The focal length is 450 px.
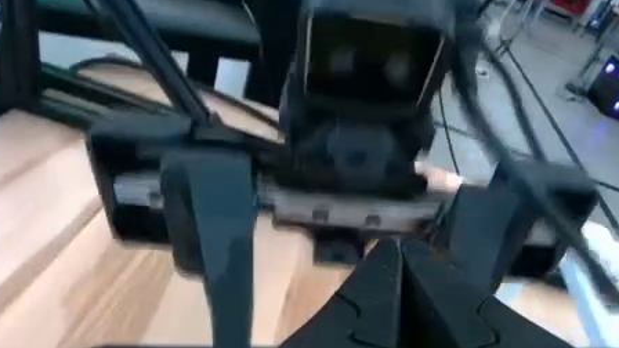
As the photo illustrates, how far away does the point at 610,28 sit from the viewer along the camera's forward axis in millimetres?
4399

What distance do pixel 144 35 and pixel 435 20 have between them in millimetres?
351

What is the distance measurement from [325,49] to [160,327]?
270 mm

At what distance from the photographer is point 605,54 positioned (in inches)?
173.05

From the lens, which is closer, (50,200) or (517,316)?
(517,316)

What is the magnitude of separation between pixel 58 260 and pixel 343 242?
0.905 ft

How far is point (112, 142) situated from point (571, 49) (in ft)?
18.34

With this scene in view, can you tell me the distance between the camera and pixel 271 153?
0.17 metres

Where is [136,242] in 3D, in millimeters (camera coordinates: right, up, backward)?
(-68, -27, -185)

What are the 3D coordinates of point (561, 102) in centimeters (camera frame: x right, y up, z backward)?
(224.0, 63.5, -375.8)

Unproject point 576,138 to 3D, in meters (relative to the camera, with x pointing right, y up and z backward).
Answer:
(2.004, 0.266, -3.154)

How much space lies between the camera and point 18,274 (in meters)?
0.34

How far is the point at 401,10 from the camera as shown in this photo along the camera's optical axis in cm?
13.2

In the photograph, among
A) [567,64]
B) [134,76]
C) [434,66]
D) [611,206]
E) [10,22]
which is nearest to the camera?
[434,66]

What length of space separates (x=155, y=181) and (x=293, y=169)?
0.157 feet

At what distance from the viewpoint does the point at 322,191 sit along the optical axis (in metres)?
0.17

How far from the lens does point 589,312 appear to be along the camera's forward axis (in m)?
0.27

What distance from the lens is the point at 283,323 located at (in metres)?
0.36

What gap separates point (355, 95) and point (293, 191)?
0.04 meters

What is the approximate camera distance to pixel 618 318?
26.6cm

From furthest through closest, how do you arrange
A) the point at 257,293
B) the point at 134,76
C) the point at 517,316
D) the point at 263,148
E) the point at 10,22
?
the point at 134,76 > the point at 10,22 > the point at 257,293 > the point at 263,148 > the point at 517,316

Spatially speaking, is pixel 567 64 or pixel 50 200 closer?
pixel 50 200

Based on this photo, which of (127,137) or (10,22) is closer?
(127,137)
